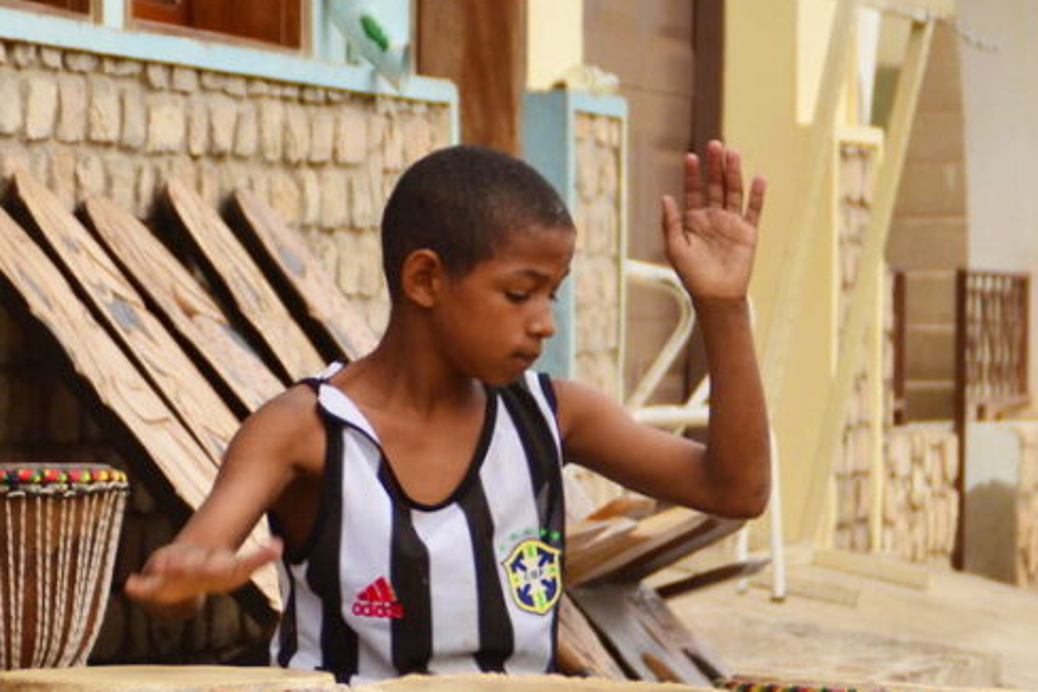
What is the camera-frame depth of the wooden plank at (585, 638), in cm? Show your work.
Edges: (565, 593), (625, 680)
Actual size across the view: about 21.7 cm
Size in pixels = sqrt((625 - 565)^2 + (680 - 593)^2) = 106 px
Focal length: about 3210 px
Distance = focal length * actual size / size in pixels = 3210 * 21.7 / 106 = 657.1 cm
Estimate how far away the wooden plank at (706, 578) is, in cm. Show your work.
Edges: (656, 594), (770, 561)
Actual size across the view: about 25.3 cm
Size in pixels = sqrt((770 - 656)^2 + (594 - 561)^2) = 119 px
Distance = focal length * actual size / size in pixels = 3210 * 25.3 / 119 = 682.5 cm
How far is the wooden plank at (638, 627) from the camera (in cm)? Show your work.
Edges: (568, 594), (725, 679)
Actual size across the view: about 38.1 cm
Size in pixels = sqrt((725 - 568)^2 + (679 - 594)^2) = 179 px
Distance = focal length * actual size / size in pixels = 3210 * 38.1 / 179 = 683.2 cm
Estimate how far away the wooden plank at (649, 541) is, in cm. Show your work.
Edges: (565, 577), (735, 526)
Actual size across the view: about 36.1 cm
Size in pixels = sqrt((735 - 565)^2 + (577 - 526)^2) = 177 px
Distance = focal length * actual size / size in pixels = 3210 * 36.1 / 177 = 654.7 cm
